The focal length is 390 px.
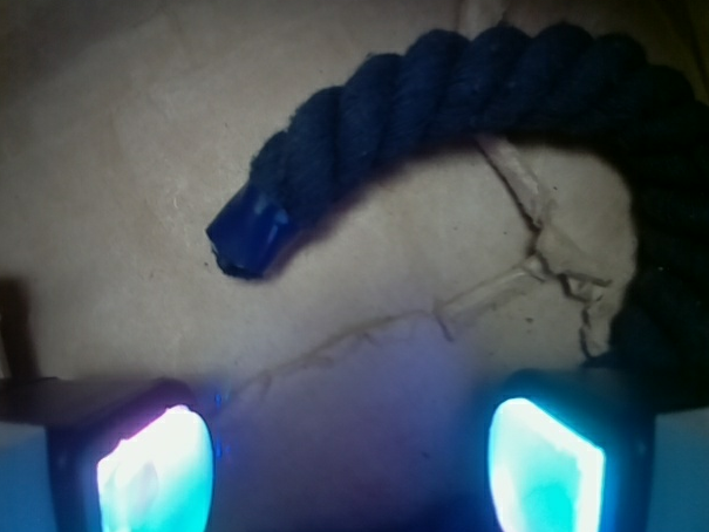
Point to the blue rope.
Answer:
(470,83)

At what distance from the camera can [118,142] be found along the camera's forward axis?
0.068 meters

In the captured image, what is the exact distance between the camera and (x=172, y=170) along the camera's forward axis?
0.069 metres

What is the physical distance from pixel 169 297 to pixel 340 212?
0.035 metres

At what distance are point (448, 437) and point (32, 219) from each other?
0.293 ft

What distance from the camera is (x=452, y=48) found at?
0.206 feet

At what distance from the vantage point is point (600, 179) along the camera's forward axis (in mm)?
76

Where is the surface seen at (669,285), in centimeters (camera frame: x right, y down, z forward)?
(5.7, 0.3, 6.8)

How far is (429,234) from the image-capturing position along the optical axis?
7.5 centimetres

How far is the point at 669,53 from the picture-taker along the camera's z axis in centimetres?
7.7

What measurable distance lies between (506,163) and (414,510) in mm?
69

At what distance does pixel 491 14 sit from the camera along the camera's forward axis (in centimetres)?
7.3

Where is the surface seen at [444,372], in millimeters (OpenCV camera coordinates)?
(17, 20, 75)

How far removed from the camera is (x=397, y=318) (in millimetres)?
74
